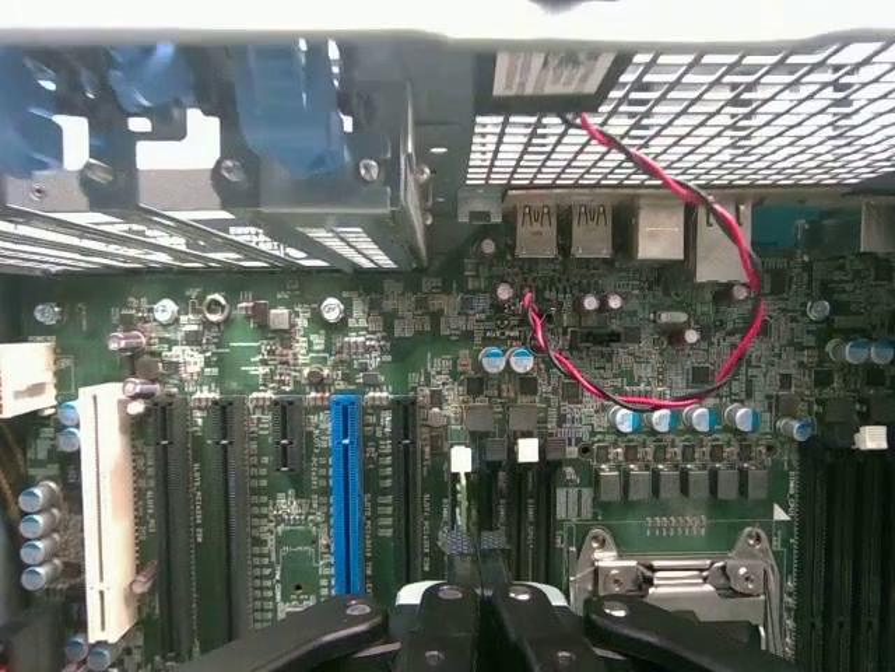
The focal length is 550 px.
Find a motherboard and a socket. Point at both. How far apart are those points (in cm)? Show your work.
Motherboard: pixel (420, 350), depth ≈ 19.1 cm
Socket: pixel (685, 583), depth ≈ 19.0 cm
Gap in the image plane ≈ 12.3 cm
Depth gap = 19.1 - 19.0 = 0.1 cm
Total distance = √(gap in the image plane² + depth gap²) = √(12.3² + 0.1²) = 12.3 cm
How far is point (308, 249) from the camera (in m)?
0.129
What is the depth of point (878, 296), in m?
0.191
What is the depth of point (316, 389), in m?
0.192
